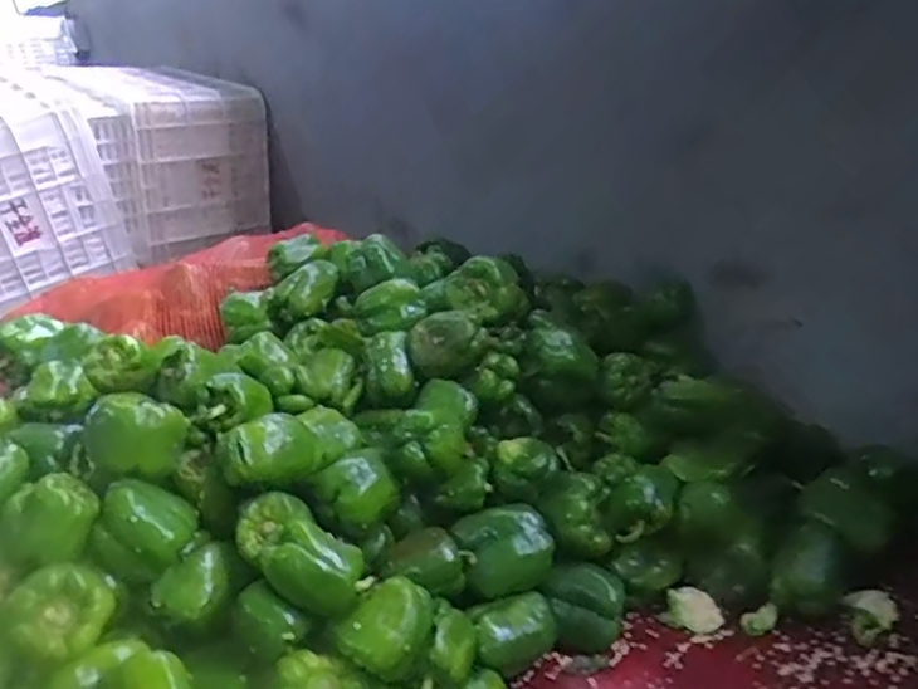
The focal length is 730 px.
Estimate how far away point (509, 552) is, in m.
0.666
